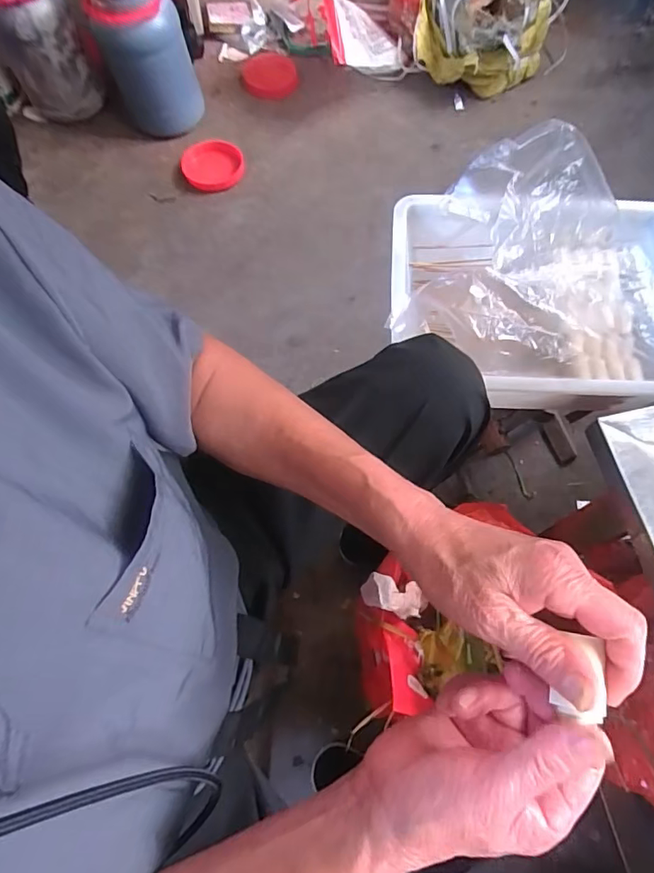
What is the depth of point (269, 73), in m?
1.158
